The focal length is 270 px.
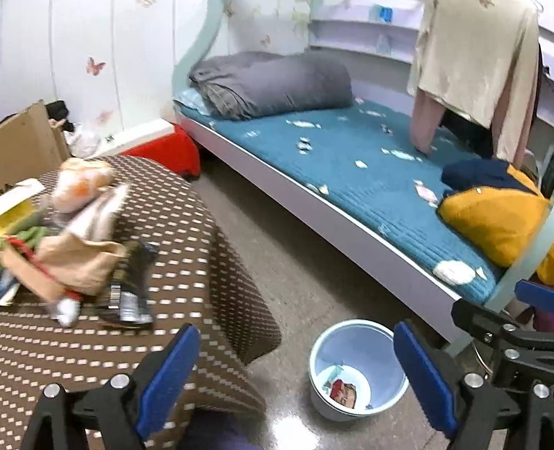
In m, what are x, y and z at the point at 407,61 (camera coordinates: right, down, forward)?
(0.795, -1.066, 1.333)

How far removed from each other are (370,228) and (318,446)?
0.65 metres

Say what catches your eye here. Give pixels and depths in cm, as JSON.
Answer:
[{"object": "dotted table", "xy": [188, 266], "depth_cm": 19.2}]

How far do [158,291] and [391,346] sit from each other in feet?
2.04

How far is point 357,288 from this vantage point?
102.7cm

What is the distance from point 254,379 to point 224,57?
1.78 m

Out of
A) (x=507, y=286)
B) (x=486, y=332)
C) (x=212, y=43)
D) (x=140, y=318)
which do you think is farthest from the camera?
(x=212, y=43)

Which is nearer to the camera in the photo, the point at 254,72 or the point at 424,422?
the point at 424,422

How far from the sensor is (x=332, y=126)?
1.26m

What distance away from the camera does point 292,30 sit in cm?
176.3

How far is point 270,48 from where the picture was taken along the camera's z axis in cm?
177.0

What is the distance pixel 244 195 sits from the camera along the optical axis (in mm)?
1528

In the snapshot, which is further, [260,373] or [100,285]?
[260,373]

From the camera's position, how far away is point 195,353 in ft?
0.34

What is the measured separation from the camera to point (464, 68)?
609mm

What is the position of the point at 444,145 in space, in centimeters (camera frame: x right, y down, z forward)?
(87.7, -44.7, 118.7)

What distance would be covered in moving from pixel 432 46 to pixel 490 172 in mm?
473

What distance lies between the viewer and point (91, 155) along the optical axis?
4.014 ft
